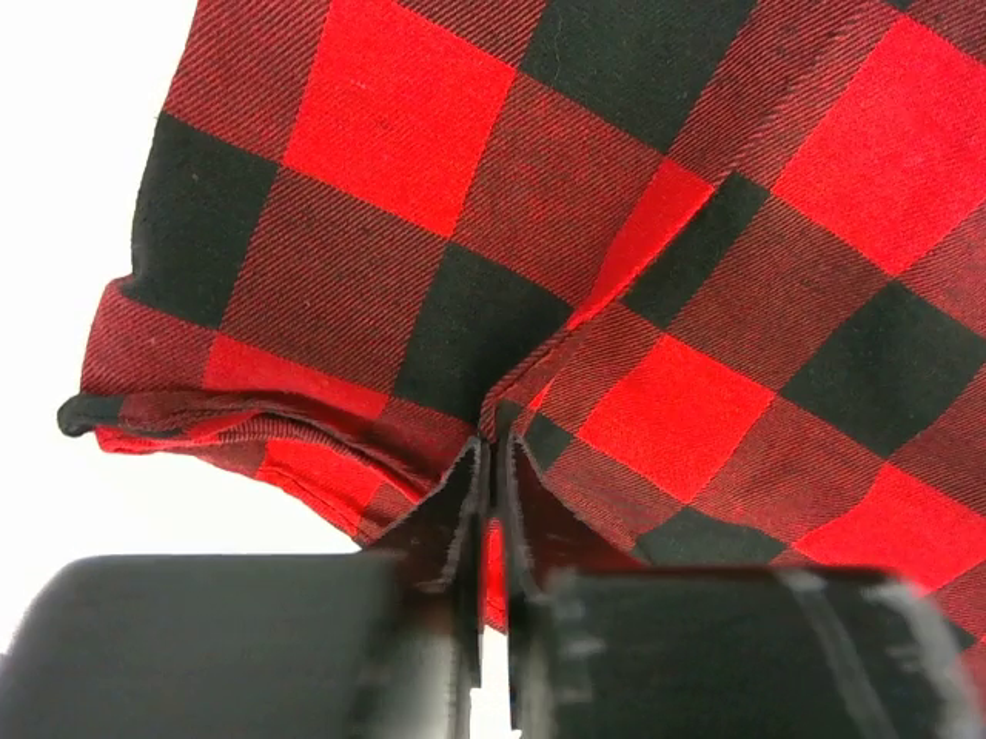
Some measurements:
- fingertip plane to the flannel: 3.5 cm
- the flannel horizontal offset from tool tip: right by 4.0 cm
